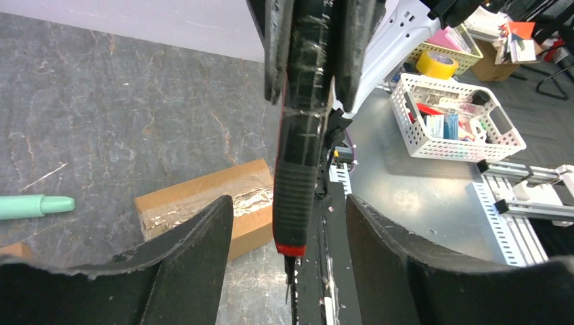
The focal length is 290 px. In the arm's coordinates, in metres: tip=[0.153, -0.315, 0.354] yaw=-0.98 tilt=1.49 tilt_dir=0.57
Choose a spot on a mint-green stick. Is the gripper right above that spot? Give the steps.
Mint-green stick: pixel (20, 206)
Spot straight below the gripper: (287, 199)
Offset right in the picture: about -0.303 m
Offset up in the picture: about 0.108 m (measured parallel to the ground, though from here the point appears below the landing spot)
Picture right, in the arm's axes = (cos(yaw), sin(yaw)) = (cos(-0.98), sin(-0.98)) = (0.557, -0.830)
Picture up, in the arm's axes = (-sin(yaw), cos(yaw)) = (0.830, 0.557)
Move = offset right * picture right + offset up * picture up = -0.303 * (0.557, -0.830) + 0.108 * (0.830, 0.557) = (-0.079, 0.312) m
Target = tip + move = (0.153, -0.315) + (-0.079, 0.312) = (0.074, -0.003) m
Distance to move = sqrt((-0.079)^2 + 0.312^2) = 0.322 m
Lined up (within 0.02 m)? 0.322 >= 0.02, so no
